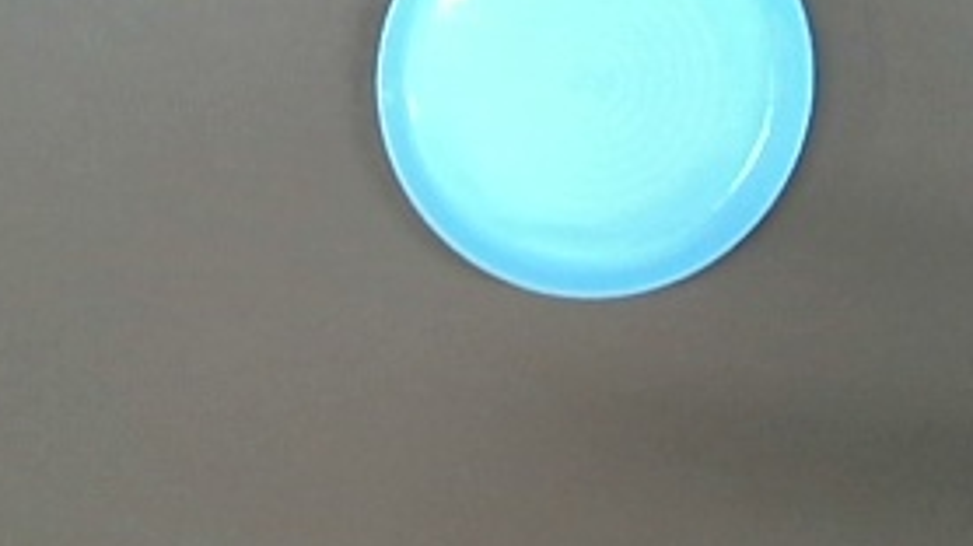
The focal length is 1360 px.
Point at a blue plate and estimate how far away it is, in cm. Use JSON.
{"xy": [596, 78], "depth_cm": 59.2}
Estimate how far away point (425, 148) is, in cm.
60.1
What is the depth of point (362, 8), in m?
0.601
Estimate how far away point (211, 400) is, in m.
0.638
